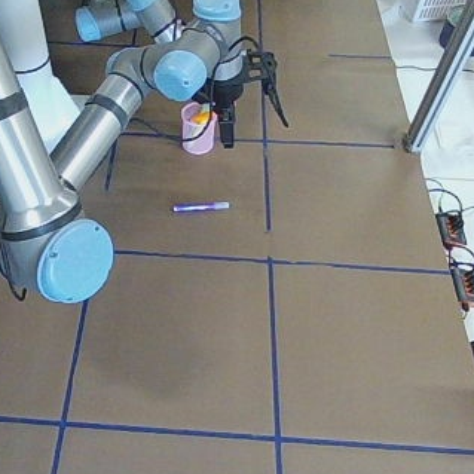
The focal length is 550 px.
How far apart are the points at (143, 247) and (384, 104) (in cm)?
84.3
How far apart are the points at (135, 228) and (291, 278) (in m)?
0.377
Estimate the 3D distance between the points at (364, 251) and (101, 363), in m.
0.646
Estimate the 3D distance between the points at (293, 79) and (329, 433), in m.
1.058
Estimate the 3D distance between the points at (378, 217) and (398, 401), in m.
0.464
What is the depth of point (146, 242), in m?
1.267
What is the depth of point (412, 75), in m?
1.802
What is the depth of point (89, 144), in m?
0.906
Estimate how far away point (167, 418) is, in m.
1.028
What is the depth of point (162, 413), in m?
1.032
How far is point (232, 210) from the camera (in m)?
1.323
